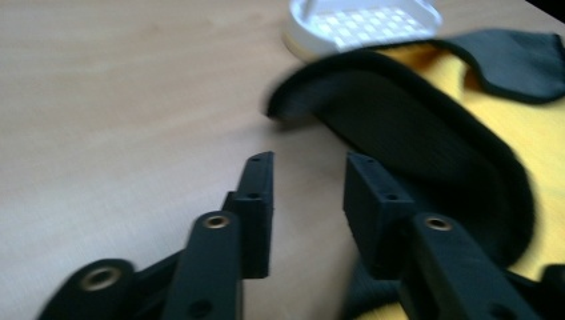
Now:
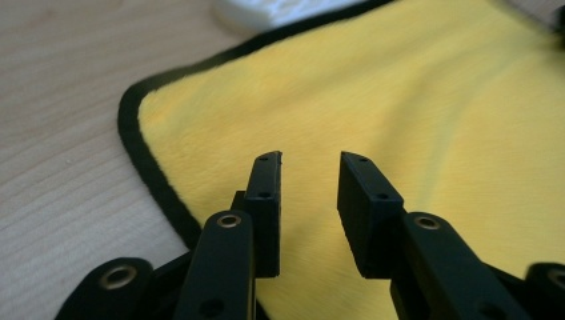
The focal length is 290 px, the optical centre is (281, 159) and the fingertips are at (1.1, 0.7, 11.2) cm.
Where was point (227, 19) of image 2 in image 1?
[295, 45]
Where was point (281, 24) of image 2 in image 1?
[344, 52]
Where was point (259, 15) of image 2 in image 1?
[326, 43]
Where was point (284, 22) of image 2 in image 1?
[348, 49]
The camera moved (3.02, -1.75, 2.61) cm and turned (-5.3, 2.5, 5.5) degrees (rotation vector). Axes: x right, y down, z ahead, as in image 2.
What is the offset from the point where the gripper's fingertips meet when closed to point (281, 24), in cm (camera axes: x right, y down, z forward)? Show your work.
Match in image 1: (344, 52)
Lens distortion: small
With the camera's turn undone = (344, 52) rotated by (5.3, -2.5, -5.5) degrees = (321, 16)
Parallax in x = 321 - 281 = 40 px
Pixels from centre = 321 - 281 = 40 px
Depth = (focal length * move right - pixels from centre * move ahead) / parallax = (290 * 3.02 - 40 * 2.61) / 40 = (875.8 - 104.4) / 40 = 771.4 / 40 = 19.3 cm
Right of the camera = (x - centre x) * depth / focal length = (281 - 281) * 19.3 / 290 = 0.0 cm
Down from the camera = (y - centre y) * depth / focal length = (24 - 159) * 19.3 / 290 = -9.0 cm
From the fingertips = (right, down, depth) - fingertips = (0.0, -9.0, 19.3) - (1.1, 0.7, 11.2) = (-1.1, -9.7, 8.1) cm
Between the fingers? no
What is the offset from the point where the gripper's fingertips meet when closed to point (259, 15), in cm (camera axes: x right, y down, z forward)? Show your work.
Match in image 1: (326, 43)
Lens distortion: small
With the camera's turn undone = (326, 43) rotated by (5.3, -2.5, -5.5) degrees = (302, 8)
Parallax in x = 302 - 259 = 43 px
Pixels from centre = 302 - 281 = 21 px
Depth = (focal length * move right - pixels from centre * move ahead) / parallax = (290 * 3.02 - 21 * 2.61) / 43 = (875.8 - 54.81) / 43 = 820.99 / 43 = 19.1 cm
Right of the camera = (x - centre x) * depth / focal length = (259 - 281) * 19.1 / 290 = -1.4 cm
Down from the camera = (y - centre y) * depth / focal length = (15 - 159) * 19.1 / 290 = -9.5 cm
From the fingertips = (right, down, depth) - fingertips = (-1.4, -9.5, 19.1) - (1.1, 0.7, 11.2) = (-2.5, -10.2, 7.9) cm
Between the fingers? no
